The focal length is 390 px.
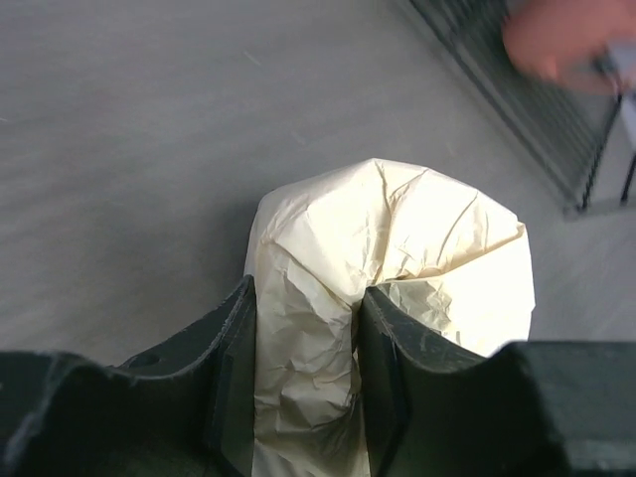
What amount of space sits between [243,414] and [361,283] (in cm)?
4.9

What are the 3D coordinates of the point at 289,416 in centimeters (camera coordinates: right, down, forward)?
(-0.9, 5.2, 11.4)

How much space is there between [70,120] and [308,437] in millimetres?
216

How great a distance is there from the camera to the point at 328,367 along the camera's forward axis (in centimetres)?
11.4

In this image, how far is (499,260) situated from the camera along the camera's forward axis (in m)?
0.131

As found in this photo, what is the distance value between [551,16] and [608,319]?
30.1cm

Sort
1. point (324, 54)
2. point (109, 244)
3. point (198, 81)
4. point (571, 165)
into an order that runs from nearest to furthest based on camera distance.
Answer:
point (109, 244)
point (198, 81)
point (324, 54)
point (571, 165)

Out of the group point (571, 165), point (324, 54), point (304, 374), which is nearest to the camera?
point (304, 374)

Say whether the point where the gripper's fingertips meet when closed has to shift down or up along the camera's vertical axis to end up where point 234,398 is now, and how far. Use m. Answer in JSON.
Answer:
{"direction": "down", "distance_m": 0.017}

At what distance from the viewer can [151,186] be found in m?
0.235

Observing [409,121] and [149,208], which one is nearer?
[149,208]

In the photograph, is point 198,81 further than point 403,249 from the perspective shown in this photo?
Yes

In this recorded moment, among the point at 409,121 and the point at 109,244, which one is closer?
the point at 109,244

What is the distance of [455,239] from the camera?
12.7 centimetres

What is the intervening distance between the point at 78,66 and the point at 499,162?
33.9 cm

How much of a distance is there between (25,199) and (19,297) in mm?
52

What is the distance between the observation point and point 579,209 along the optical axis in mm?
400

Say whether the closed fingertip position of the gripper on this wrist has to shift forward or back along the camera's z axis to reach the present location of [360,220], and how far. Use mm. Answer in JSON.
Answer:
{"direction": "back", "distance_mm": 28}

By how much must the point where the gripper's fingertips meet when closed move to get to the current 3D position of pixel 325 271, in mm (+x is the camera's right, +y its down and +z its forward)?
(5, -9, -34)

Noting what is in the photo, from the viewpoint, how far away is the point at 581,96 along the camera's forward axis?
1.395 ft

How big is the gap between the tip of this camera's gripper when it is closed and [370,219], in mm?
41

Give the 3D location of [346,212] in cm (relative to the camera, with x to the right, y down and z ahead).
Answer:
(0.8, -0.9, 12.1)

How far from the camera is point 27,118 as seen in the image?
0.212 metres

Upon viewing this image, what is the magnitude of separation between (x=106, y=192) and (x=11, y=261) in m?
0.059

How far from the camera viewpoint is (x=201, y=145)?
0.819ft

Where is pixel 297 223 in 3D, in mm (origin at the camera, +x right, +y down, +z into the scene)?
(-6, -5, 116)

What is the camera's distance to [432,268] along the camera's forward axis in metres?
0.127
